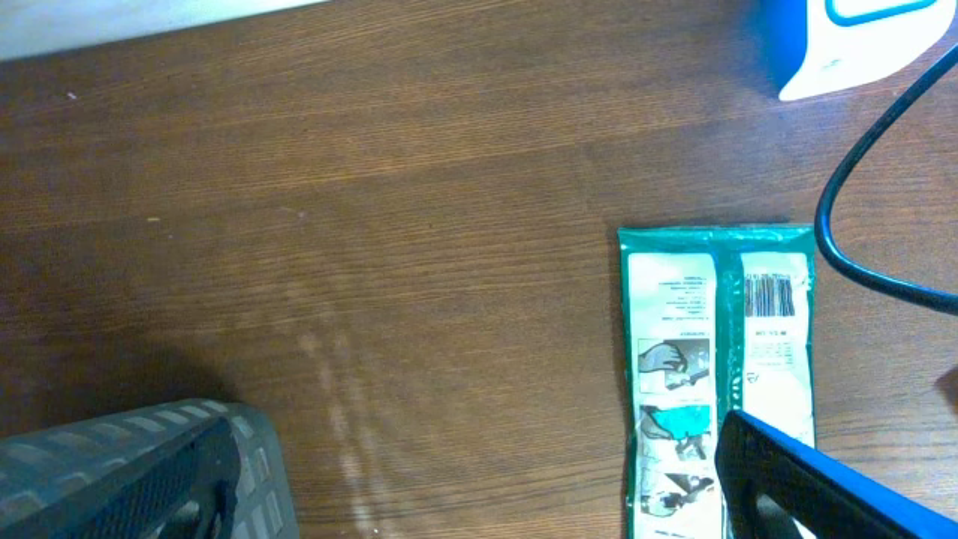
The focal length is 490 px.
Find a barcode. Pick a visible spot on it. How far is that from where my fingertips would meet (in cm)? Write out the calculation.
Where the fingertips would meet: pixel (476, 442), depth ≈ 9.5 cm
Barcode: pixel (767, 286), depth ≈ 34.7 cm
Ahead = object depth - fingertip depth = 34.7 - 9.5 = 25.2 cm
Right of the fingertips ≈ 20.6 cm
Down from the fingertips ≈ -2.2 cm
Total distance = sqrt(ahead^2 + right^2 + down^2) = sqrt(25.2^2 + 20.6^2 + (-2.2)^2) = 32.6 cm
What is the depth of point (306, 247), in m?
0.389
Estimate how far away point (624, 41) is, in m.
0.377
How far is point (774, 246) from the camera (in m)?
0.350
